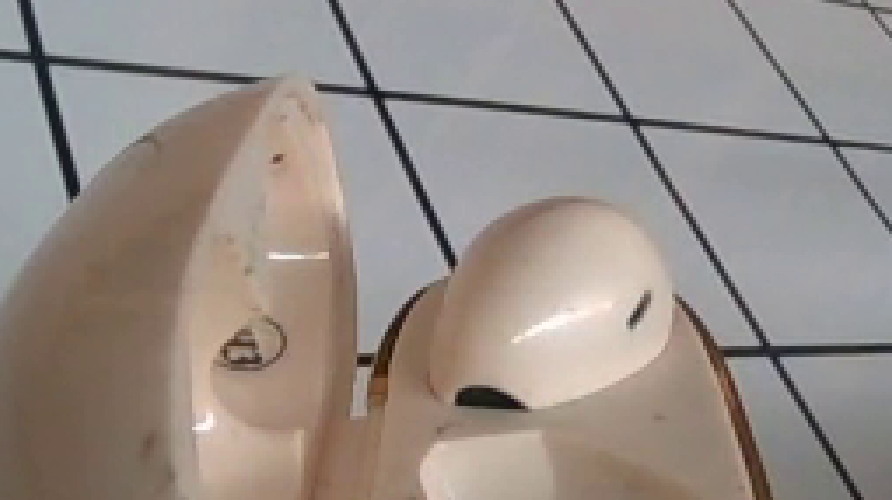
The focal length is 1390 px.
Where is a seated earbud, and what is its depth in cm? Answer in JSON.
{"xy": [564, 298], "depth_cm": 8.3}
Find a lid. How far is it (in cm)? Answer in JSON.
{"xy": [166, 368], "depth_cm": 5.9}
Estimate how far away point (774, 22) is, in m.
0.58
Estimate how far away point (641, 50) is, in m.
0.51
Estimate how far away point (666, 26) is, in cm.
53.4
